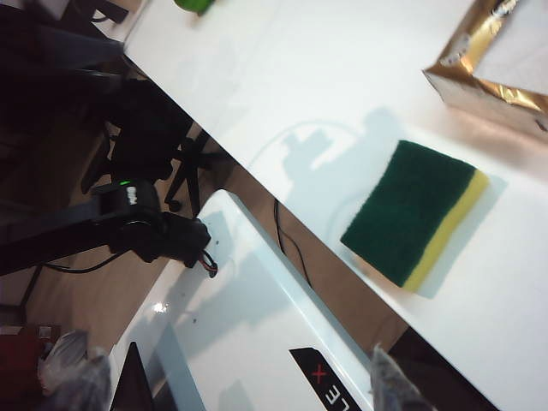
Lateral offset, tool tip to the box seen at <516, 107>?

Right: 6.1in

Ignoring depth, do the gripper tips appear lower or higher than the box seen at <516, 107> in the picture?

Lower

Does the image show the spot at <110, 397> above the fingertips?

No

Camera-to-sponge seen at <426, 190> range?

Around 11.6in

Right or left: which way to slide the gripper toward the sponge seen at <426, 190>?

Right

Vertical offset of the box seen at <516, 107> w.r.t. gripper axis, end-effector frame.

Up: 0.2in

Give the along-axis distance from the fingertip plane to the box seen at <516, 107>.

Around 7.1in

